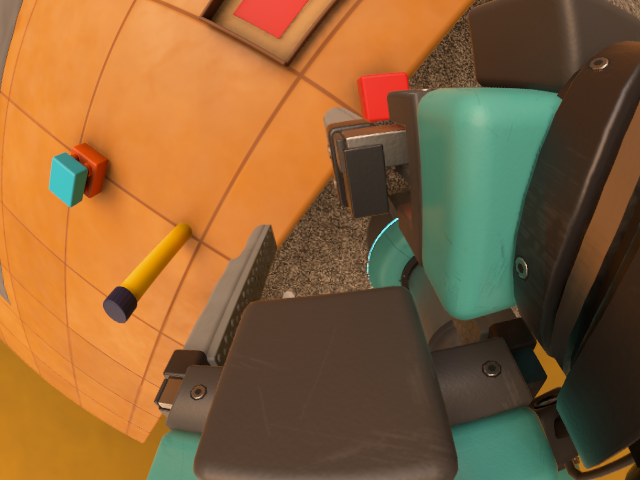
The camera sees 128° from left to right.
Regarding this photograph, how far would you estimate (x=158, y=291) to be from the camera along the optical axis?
37.5 centimetres

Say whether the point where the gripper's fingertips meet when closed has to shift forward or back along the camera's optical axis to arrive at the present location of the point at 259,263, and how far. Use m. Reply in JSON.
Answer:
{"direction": "back", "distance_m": 0.031}

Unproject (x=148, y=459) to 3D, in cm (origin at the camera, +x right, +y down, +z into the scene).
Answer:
(-128.9, 165.0, 143.9)

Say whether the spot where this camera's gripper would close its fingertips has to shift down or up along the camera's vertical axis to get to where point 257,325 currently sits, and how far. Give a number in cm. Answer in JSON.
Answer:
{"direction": "down", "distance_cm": 2.2}

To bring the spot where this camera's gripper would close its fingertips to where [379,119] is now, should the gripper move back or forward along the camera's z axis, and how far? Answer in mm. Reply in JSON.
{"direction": "forward", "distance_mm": 52}

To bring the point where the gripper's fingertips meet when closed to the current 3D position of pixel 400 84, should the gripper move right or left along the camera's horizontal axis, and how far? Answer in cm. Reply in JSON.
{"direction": "right", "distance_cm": 5.3}

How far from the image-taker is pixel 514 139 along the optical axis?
1.16 inches

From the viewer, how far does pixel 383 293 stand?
48 mm

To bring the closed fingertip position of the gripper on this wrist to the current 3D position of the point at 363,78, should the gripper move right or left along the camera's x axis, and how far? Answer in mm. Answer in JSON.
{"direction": "right", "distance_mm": 22}

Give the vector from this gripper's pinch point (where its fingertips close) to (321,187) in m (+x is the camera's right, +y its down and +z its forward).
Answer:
(-0.011, -0.047, 0.127)

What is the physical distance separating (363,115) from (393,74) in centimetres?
4.9

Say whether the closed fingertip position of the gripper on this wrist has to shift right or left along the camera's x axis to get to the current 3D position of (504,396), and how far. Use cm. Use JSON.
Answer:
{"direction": "right", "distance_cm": 2.5}

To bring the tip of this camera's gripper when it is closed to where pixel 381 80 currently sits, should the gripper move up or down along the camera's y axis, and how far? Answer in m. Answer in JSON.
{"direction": "up", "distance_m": 0.121}

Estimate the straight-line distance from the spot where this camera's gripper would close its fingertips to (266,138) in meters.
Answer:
0.152

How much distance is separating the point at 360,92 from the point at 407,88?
4.2cm

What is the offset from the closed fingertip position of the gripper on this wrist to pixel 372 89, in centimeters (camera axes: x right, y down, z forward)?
(3.0, -11.4, 4.0)

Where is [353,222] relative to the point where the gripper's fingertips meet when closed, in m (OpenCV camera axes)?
(0.120, -0.062, 0.963)

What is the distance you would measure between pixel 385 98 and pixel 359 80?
0.027m

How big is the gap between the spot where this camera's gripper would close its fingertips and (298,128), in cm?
14.3

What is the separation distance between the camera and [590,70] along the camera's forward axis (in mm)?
21
